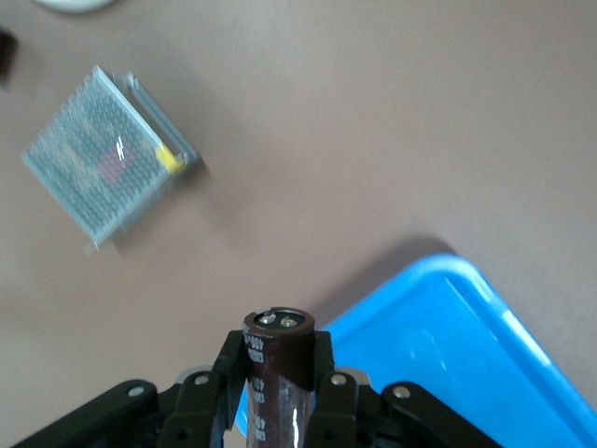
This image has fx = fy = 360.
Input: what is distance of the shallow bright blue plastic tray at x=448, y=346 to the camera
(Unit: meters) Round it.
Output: It's roughly 0.33 meters from the lens.
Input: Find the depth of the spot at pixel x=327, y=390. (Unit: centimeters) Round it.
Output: It's roughly 11 centimeters from the lens.
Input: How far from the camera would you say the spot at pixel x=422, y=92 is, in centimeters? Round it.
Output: Somewhere near 29 centimeters.
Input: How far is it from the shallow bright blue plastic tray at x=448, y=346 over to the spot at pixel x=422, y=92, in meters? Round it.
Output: I'd say 0.22 meters.
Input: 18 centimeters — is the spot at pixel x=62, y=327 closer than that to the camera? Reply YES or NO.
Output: NO
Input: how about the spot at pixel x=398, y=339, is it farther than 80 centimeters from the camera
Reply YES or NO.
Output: NO
